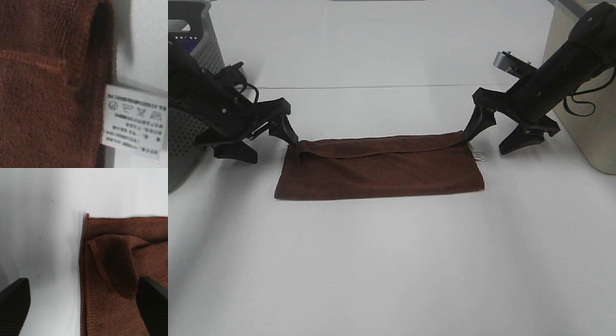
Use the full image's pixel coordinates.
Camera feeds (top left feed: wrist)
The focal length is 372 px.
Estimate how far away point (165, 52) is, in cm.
13.0
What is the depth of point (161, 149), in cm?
13.5
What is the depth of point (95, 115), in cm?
14.1
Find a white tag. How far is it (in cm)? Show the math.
Position in the image: (136, 119)
Edge pixels: (129, 152), (142, 88)
Apparent span = √((142 − 129)² + (152 − 88)²) = 65 px
Actual span ≈ 2.5 cm
Distance from the camera = focal length × actual span ÷ apparent span = 372 × 2.5 ÷ 65 = 14.3 cm
